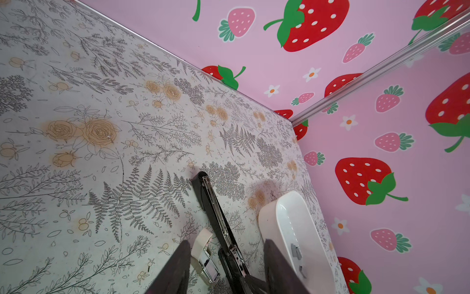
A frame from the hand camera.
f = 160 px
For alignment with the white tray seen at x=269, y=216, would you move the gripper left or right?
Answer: right
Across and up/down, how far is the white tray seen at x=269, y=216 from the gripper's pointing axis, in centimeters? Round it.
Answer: right by 10cm; down by 19cm
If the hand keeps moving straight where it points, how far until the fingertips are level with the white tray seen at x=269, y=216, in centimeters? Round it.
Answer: 21cm
